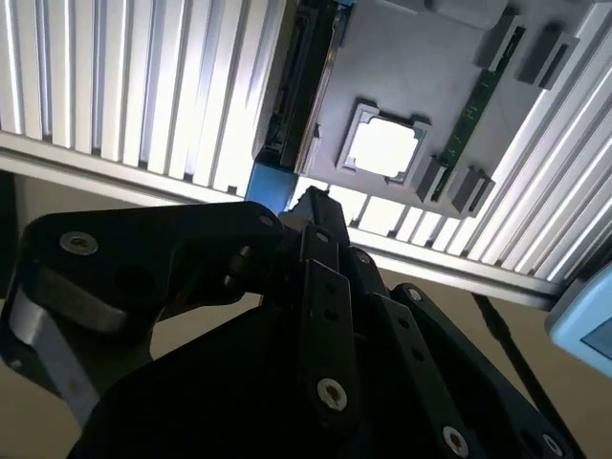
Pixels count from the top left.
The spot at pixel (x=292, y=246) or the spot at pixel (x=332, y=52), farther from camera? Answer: the spot at pixel (x=332, y=52)
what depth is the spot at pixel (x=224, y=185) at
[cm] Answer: about 34.8cm
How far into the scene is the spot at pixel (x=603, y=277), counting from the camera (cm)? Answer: about 34.5cm
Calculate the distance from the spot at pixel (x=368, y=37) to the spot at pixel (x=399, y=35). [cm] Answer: about 2.2cm
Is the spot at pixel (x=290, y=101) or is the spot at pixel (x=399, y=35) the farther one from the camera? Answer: the spot at pixel (x=399, y=35)
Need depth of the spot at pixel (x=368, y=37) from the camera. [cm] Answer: about 27.4cm
